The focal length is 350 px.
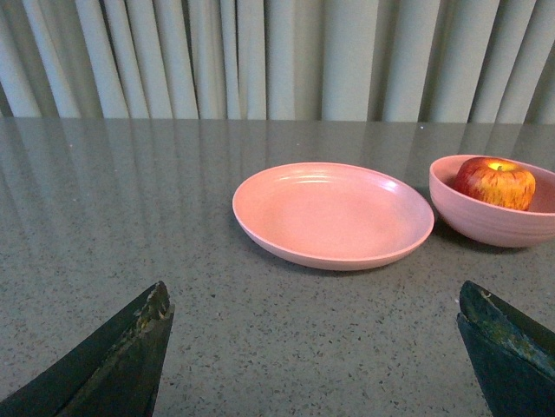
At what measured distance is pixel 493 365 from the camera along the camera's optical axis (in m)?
0.084

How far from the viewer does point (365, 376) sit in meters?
0.209

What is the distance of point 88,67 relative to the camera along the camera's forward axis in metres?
0.680

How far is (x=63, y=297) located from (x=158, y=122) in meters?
0.488

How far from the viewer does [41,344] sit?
22.6 cm

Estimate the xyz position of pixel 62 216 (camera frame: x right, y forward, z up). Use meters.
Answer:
(-0.229, 0.367, -0.003)

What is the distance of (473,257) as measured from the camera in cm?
31.6

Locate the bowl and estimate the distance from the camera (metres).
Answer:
[481,218], 0.294 metres

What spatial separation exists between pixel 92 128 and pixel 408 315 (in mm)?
633

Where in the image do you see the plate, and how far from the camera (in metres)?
[331, 215], 0.367 metres

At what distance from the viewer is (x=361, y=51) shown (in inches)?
25.63

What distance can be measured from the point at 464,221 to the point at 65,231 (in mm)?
382

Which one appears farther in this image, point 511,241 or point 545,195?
point 545,195

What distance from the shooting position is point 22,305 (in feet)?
0.837

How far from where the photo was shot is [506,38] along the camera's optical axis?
63.2 centimetres

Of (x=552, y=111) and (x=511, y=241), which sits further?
(x=552, y=111)

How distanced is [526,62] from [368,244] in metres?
0.605

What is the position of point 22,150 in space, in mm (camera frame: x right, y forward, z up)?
(-403, 543, 100)
